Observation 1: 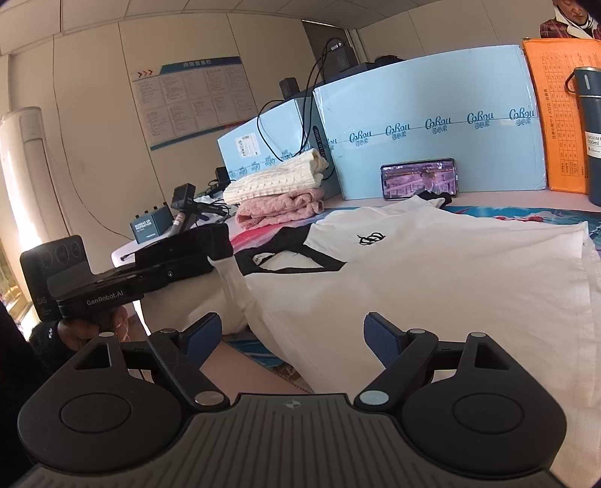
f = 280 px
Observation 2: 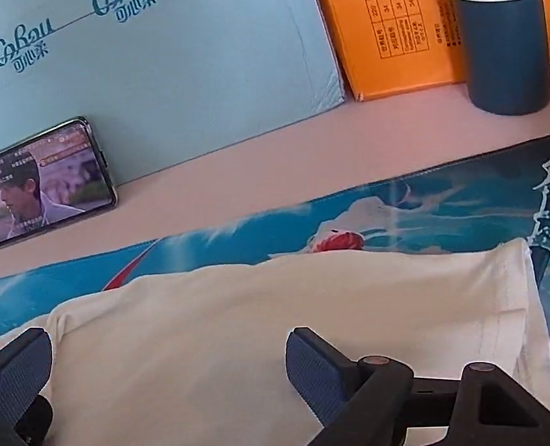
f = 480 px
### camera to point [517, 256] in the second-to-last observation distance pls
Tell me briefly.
Around 21.0 cm.

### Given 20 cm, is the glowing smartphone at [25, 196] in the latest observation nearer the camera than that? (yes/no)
No

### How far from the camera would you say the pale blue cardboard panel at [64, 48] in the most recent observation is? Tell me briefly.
That's 31.0 cm.

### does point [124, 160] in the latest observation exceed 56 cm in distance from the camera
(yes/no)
No

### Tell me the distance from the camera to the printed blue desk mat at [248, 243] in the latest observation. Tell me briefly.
About 27.0 cm.

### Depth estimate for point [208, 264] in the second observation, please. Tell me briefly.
Looks like 26.4 cm.

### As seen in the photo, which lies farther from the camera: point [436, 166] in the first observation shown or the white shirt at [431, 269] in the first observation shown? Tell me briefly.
Looks like point [436, 166] in the first observation shown.

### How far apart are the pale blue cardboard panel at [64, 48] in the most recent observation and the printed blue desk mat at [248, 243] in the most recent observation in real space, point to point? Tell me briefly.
roughly 19.6 cm

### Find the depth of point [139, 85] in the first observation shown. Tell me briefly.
It's about 184.8 cm away.

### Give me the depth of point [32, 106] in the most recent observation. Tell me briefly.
32.8 cm.

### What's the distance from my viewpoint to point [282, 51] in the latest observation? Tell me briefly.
I'd say 34.4 cm.

